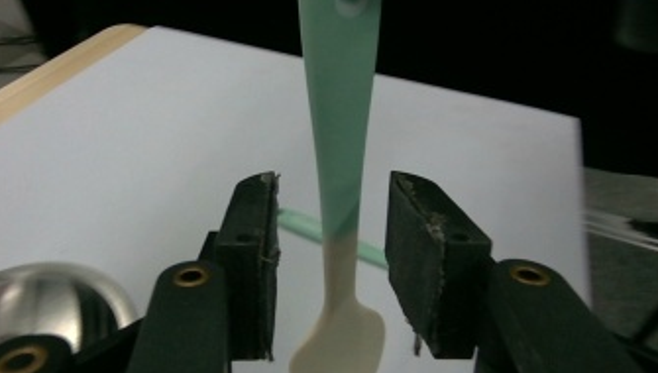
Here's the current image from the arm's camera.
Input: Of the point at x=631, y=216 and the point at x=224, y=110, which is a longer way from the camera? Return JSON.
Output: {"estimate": "point at x=631, y=216"}
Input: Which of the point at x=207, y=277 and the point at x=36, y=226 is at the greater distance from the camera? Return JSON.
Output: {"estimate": "point at x=36, y=226"}
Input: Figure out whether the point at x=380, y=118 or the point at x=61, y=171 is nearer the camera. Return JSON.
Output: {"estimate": "point at x=61, y=171"}
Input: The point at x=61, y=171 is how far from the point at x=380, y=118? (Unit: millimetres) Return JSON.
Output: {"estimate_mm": 288}
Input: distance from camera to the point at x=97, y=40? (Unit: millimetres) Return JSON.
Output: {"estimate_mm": 528}
